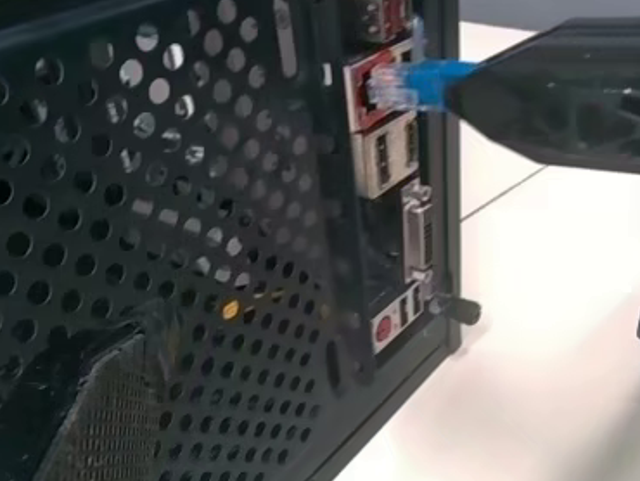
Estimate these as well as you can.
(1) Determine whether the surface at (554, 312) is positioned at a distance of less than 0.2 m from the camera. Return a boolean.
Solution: False
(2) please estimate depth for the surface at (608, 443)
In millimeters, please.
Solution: Roughly 230 mm.
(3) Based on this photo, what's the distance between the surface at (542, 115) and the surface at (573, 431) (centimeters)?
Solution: Roughly 14 cm.
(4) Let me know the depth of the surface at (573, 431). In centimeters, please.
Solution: Roughly 24 cm.
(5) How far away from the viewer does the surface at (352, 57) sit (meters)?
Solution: Roughly 0.19 m.
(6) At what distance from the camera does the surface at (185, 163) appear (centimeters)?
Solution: Roughly 15 cm.
